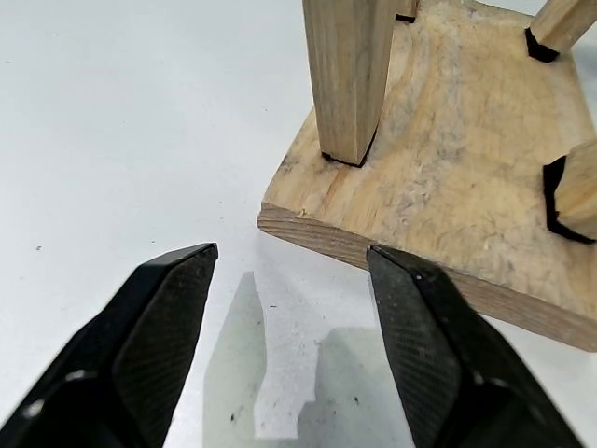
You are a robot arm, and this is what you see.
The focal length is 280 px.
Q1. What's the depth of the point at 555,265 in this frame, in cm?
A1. Its depth is about 11.2 centimetres.

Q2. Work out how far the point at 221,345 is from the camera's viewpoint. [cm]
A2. Somewhere near 10.9 centimetres.

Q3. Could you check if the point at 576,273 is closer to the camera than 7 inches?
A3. Yes

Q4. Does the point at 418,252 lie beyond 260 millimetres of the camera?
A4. No

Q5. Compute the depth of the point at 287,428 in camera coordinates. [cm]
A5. Roughly 9.7 centimetres.

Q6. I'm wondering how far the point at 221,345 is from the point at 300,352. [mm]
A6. About 31 millimetres apart.

